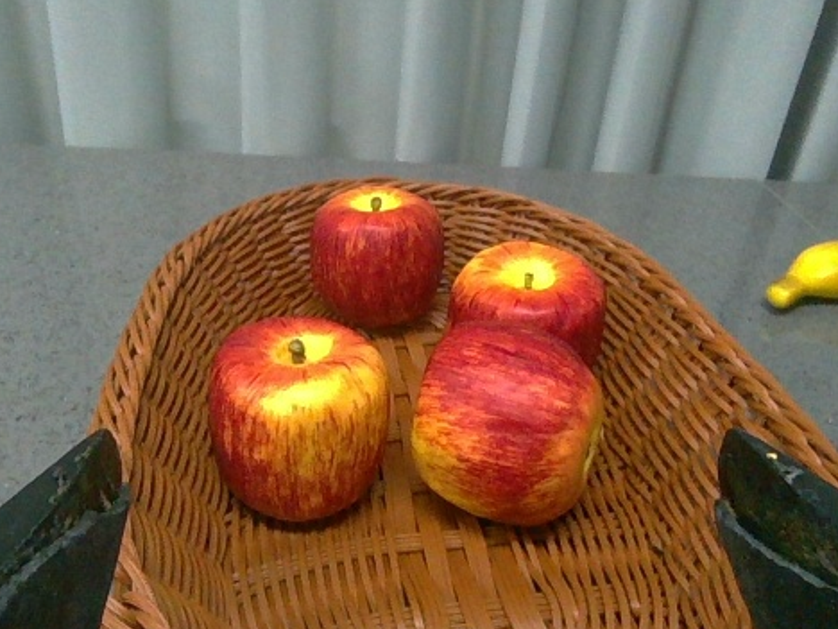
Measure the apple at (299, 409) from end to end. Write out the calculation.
True size ≈ 7.3 cm
Opposite edges: (299, 318), (299, 520)
Size in pixels = 520 - 318 = 202 px
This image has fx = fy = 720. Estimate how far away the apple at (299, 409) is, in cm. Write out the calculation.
Distance from the camera = focal length * true size / size in pixels = 720 * 7.3 / 202 = 26.0 cm
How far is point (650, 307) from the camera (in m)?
0.32
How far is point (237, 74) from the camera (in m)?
0.64
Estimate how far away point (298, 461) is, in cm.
23.9
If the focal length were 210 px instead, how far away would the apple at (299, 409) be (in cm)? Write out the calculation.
Distance from the camera = focal length * true size / size in pixels = 210 * 7.3 / 202 = 7.6 cm
